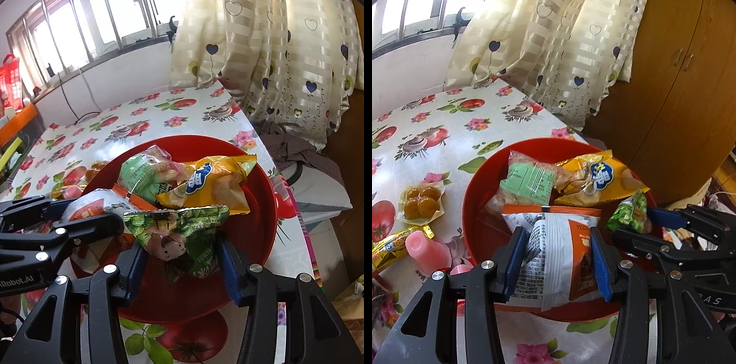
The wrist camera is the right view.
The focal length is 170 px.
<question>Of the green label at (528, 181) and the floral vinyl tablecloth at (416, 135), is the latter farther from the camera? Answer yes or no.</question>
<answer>yes</answer>
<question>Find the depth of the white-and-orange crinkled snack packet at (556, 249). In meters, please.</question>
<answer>approximately 0.090 meters</answer>
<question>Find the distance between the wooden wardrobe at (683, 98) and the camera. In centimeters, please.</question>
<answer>approximately 54.8 centimeters</answer>
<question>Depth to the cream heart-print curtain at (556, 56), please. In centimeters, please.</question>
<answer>approximately 56.3 centimeters</answer>
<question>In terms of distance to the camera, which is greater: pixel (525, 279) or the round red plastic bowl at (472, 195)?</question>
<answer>the round red plastic bowl at (472, 195)</answer>
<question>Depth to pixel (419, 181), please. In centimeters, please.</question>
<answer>approximately 19.6 centimeters</answer>
